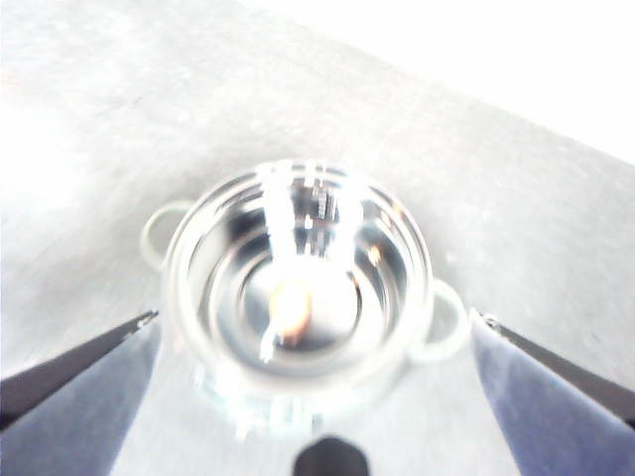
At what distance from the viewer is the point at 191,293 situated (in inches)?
16.01

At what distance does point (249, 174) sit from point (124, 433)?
345 mm

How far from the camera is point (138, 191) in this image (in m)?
0.586

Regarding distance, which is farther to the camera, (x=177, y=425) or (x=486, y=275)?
(x=486, y=275)

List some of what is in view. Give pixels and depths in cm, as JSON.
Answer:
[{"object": "pot", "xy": [179, 289], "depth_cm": 39.4}, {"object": "egg", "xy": [290, 306], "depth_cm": 50.4}]

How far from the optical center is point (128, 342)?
0.106m

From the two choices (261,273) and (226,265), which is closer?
(226,265)

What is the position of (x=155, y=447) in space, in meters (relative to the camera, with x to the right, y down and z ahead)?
(-0.170, 0.211, 0.448)

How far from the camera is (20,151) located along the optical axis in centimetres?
60.7

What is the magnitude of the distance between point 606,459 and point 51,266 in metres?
0.588

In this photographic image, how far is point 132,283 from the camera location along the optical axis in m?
0.527

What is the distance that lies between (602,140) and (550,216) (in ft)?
0.514

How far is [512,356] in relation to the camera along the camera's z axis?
0.110m

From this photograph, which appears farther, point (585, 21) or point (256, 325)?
point (585, 21)

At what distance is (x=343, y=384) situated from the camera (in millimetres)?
357

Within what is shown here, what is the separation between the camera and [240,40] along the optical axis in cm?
72.8

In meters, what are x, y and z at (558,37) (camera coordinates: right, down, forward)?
(0.293, -0.251, 0.565)

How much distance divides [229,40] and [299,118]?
0.199m
